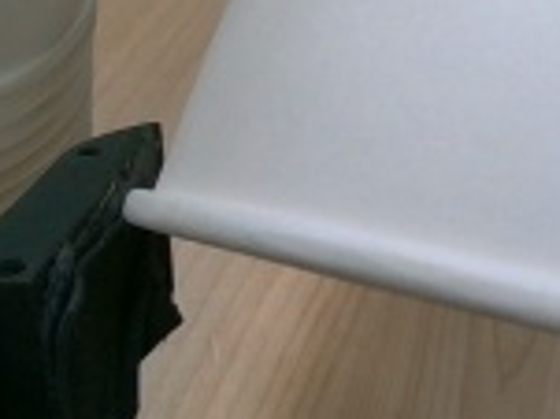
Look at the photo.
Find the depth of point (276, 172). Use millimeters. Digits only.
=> 68
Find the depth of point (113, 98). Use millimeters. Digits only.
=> 268
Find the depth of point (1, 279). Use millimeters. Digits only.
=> 71
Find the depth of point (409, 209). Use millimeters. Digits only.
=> 63
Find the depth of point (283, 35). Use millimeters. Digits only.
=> 71
